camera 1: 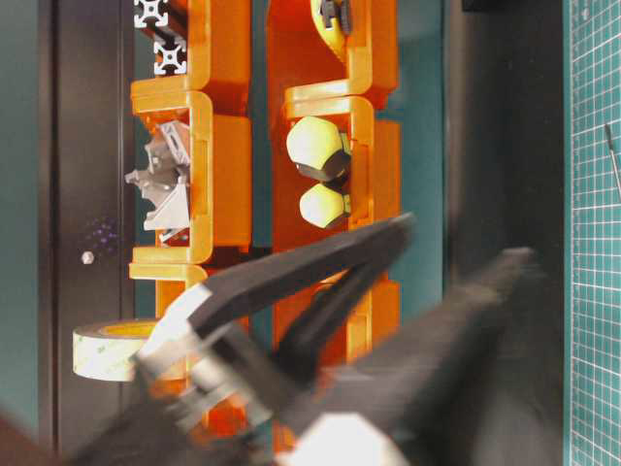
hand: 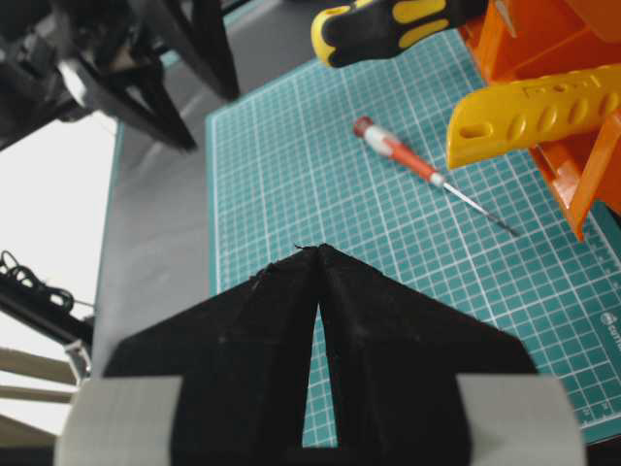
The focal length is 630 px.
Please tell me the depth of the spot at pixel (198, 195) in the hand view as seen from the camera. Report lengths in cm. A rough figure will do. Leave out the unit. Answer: 58
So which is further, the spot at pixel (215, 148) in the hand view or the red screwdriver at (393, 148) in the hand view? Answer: spot at pixel (215, 148) in the hand view
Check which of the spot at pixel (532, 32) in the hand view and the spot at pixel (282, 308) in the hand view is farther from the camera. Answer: spot at pixel (532, 32) in the hand view
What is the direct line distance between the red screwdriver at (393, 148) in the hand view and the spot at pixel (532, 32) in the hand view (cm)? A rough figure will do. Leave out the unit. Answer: 18
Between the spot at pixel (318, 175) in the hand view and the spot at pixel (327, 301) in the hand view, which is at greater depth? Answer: spot at pixel (318, 175) in the hand view
